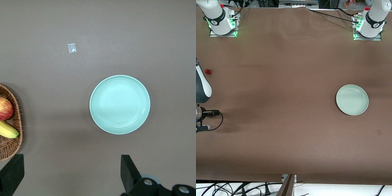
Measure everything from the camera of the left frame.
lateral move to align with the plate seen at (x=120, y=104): Right: 5 inches.
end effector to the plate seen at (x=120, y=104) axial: 16 inches.
